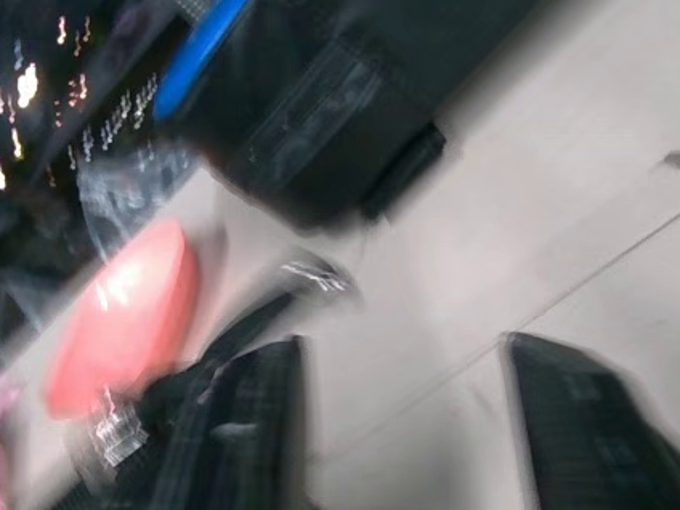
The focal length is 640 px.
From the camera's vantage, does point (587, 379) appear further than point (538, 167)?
No

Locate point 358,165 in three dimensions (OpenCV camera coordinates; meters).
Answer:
(0.009, -0.042, 0.307)

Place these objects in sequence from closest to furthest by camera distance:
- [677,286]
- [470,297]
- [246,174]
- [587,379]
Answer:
[587,379], [677,286], [470,297], [246,174]

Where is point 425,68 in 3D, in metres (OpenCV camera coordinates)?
(0.038, -0.083, 0.287)

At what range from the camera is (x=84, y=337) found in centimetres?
45.3

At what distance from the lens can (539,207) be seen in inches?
10.26

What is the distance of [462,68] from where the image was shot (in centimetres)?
28.8

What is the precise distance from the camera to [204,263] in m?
0.44

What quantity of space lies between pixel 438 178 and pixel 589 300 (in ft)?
0.41

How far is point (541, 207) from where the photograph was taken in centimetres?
26.0

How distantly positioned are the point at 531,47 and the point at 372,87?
100 mm

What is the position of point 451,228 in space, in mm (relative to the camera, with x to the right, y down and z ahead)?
(51, -12, 292)

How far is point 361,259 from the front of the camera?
0.32 meters

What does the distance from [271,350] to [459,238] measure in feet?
0.68

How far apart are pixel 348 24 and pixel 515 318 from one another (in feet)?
0.47

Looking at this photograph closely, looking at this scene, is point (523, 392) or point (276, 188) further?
point (276, 188)

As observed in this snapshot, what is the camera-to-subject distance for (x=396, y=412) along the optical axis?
24.2cm

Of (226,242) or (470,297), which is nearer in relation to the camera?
(470,297)

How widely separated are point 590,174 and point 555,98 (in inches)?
2.40

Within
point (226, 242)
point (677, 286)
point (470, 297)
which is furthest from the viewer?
point (226, 242)

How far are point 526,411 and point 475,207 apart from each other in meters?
0.21

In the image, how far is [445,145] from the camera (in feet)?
1.10

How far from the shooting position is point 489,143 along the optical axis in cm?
31.1
